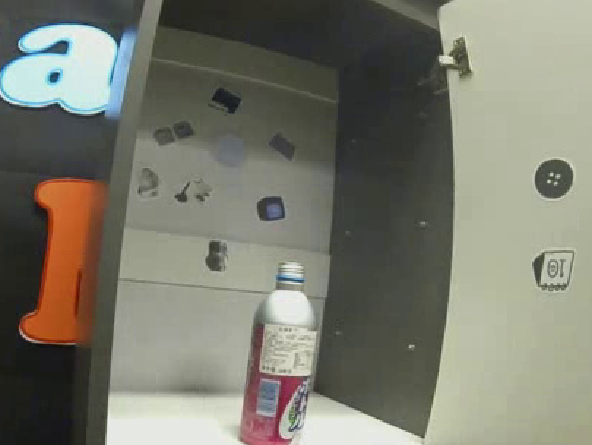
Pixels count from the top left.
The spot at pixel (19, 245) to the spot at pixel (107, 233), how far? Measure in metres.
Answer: 0.432 m
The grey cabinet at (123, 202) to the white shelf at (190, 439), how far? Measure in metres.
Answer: 0.251 m
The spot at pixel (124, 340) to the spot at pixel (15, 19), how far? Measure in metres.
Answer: 0.718 m
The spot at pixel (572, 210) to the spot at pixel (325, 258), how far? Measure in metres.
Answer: 0.409 m
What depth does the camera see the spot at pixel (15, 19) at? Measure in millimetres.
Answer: 706 mm
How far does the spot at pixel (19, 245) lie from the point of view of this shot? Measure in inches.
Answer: 24.8 in
